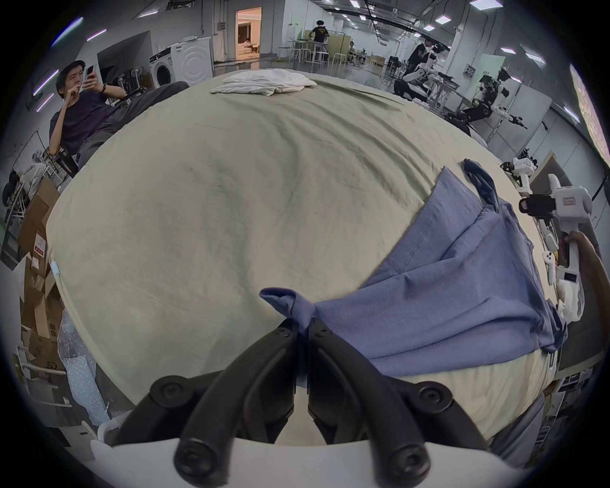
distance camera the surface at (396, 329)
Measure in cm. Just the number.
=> 13
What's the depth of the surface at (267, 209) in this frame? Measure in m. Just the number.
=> 0.17
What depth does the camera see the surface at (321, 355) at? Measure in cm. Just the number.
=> 7
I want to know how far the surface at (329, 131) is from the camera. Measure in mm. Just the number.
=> 264
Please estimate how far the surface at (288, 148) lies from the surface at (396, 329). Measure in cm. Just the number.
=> 25
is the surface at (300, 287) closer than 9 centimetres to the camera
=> no
